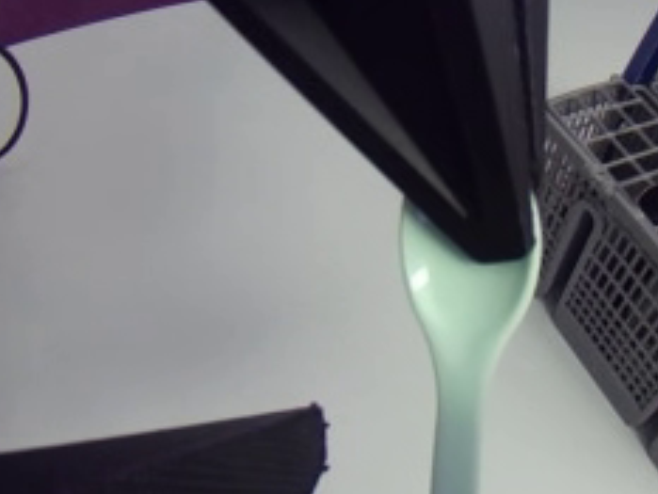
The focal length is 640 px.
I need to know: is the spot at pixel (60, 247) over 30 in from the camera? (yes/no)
no

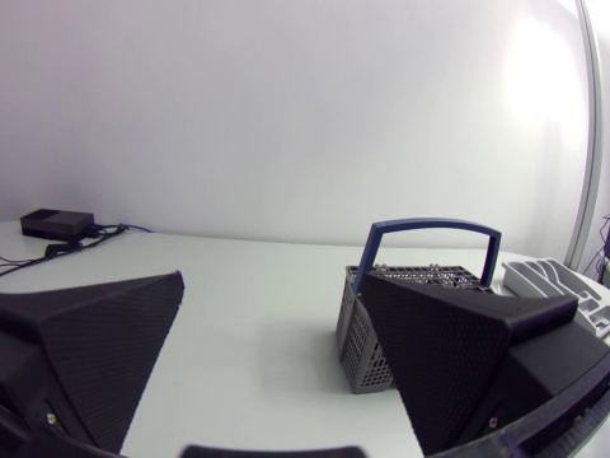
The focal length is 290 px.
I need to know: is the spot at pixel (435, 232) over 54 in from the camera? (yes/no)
no

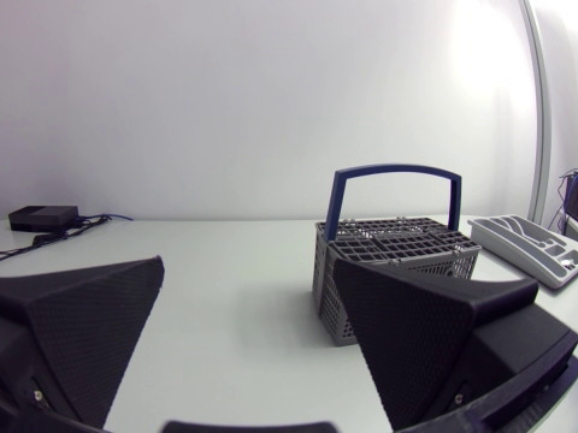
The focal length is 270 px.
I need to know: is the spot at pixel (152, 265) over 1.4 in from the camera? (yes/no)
yes

